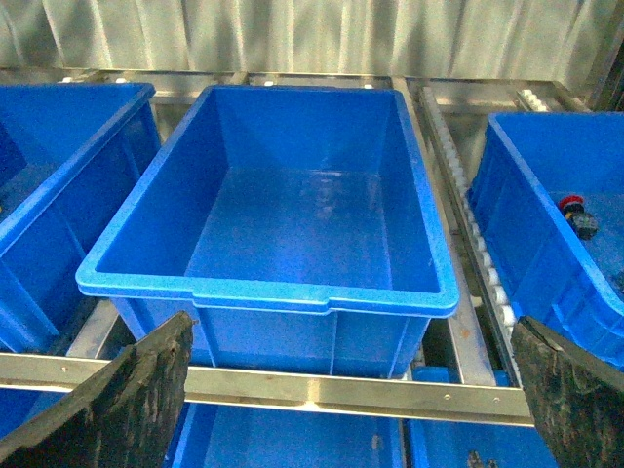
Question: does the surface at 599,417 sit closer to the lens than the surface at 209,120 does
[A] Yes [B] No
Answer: A

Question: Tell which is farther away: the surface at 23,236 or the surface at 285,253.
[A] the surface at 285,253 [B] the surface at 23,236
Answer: A

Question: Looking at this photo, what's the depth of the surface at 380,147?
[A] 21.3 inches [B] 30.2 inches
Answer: B

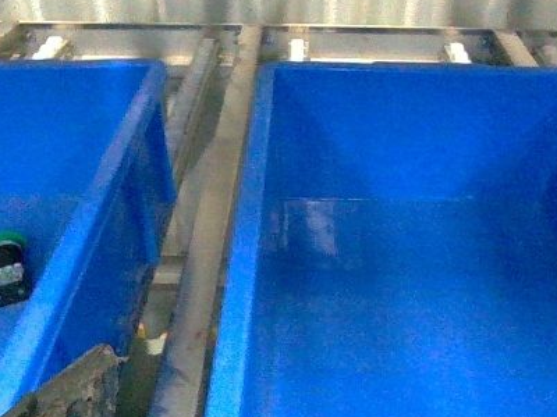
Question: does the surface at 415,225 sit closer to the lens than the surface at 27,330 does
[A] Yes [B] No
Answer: B

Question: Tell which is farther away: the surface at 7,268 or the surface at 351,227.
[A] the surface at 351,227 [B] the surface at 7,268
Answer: A

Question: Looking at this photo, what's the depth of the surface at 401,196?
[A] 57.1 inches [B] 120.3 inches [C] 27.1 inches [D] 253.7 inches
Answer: C

